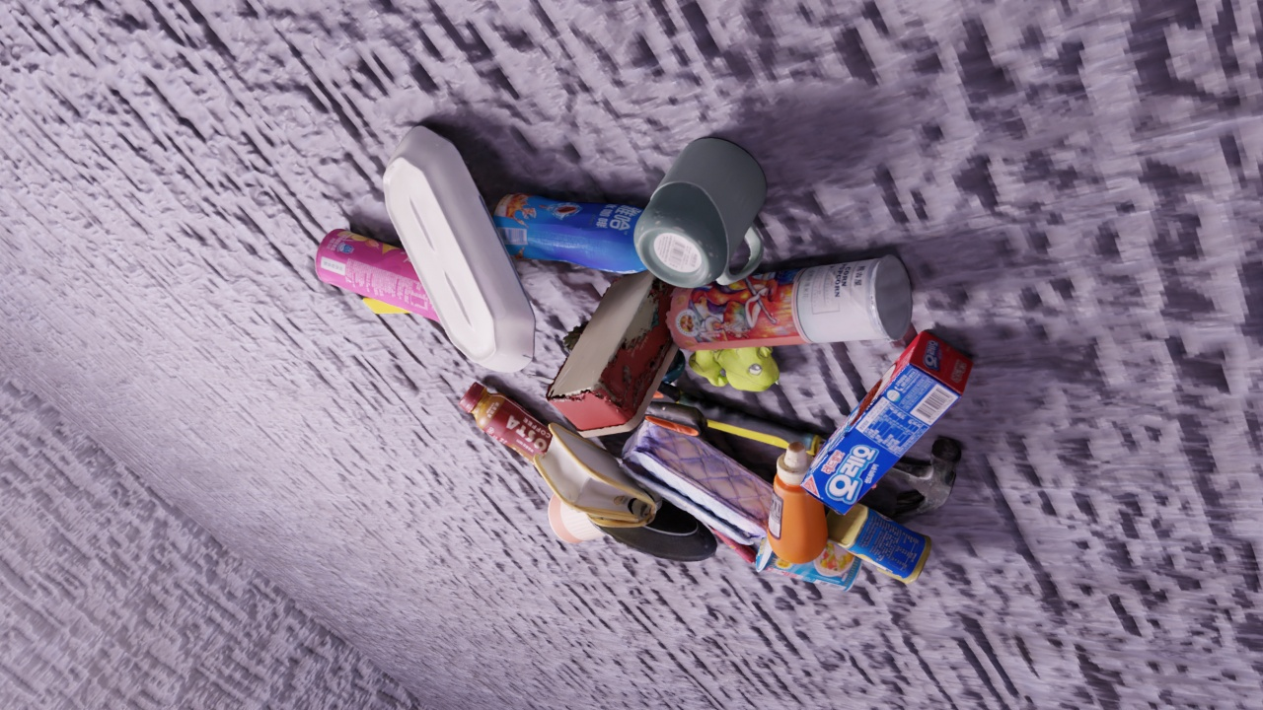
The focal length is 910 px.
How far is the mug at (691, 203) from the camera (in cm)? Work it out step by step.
Edges: (700, 137), (700, 286)
Physical size ≈ 12.4 cm
Size in pixels = 286 - 137 = 149 px
Depth = focal length · physical size / size in pixels = 910 · 12.4 / 149 = 75.7 cm
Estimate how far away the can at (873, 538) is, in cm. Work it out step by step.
Edges: (826, 515), (924, 564)
Physical size ≈ 12.2 cm
Size in pixels = √((924 - 826)² + (564 - 515)²) = 110 px
Depth = focal length · physical size / size in pixels = 910 · 12.2 / 110 = 100.9 cm
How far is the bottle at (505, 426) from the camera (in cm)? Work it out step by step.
Edges: (464, 393), (548, 448)
Physical size ≈ 13.6 cm
Size in pixels = √((548 - 464)² + (448 - 393)²) = 100 px
Depth = focal length · physical size / size in pixels = 910 · 13.6 / 100 = 123.8 cm
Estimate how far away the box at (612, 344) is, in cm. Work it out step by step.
Edges: (656, 278), (577, 431)
Physical size ≈ 16.7 cm
Size in pixels = √((656 - 577)² + (431 - 278)²) = 172 px
Depth = focal length · physical size / size in pixels = 910 · 16.7 / 172 = 88.4 cm
